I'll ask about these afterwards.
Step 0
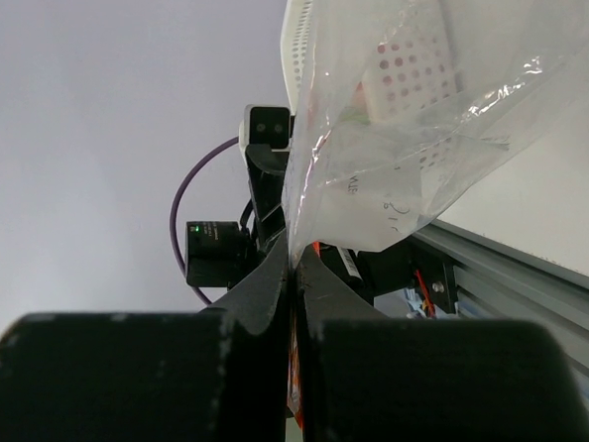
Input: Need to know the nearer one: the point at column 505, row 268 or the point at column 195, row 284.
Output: The point at column 505, row 268.
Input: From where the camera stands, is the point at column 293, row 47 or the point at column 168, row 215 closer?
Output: The point at column 293, row 47.
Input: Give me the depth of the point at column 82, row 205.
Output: About 73.5 cm.
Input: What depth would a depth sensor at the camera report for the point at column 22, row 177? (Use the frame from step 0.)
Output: About 71.0 cm.
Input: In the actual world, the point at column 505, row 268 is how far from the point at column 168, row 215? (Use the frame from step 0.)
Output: About 62.2 cm.
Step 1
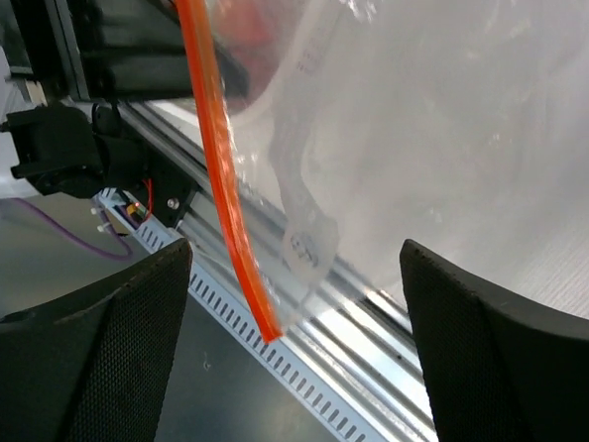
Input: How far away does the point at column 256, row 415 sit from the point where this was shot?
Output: About 42.5 cm.
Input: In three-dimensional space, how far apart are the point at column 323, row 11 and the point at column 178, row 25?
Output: About 23.2 cm.
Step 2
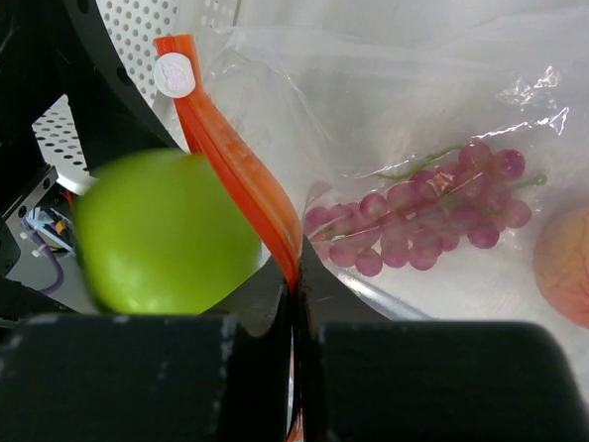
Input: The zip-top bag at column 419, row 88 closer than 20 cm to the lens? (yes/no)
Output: No.
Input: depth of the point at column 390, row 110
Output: About 28.1 cm.
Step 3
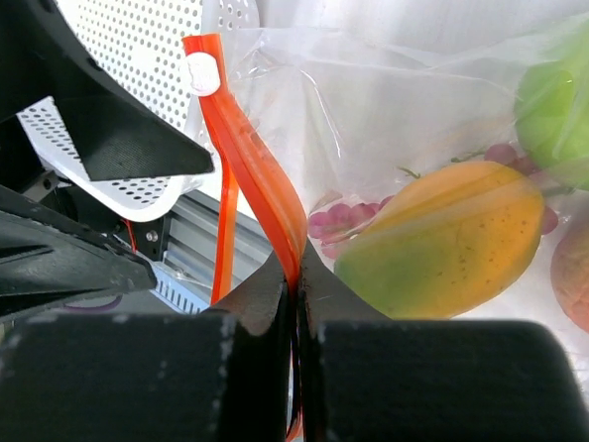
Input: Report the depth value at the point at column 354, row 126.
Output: About 31.7 cm.
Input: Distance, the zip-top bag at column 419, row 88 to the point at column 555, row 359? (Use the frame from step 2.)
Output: About 26.1 cm.
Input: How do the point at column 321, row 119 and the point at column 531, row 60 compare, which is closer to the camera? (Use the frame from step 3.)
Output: The point at column 531, row 60.
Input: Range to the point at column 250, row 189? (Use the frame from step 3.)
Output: About 11.6 cm.
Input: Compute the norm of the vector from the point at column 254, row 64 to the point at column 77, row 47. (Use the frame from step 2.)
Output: About 16.5 cm.
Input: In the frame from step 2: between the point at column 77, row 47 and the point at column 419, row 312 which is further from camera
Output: The point at column 419, row 312.
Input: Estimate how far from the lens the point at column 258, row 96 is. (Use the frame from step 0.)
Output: About 74.7 cm.
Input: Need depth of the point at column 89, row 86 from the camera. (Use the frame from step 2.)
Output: About 18.0 cm.
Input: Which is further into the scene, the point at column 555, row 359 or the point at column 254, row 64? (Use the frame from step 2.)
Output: The point at column 254, row 64.
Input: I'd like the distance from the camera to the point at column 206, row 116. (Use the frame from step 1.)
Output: About 19.8 cm.
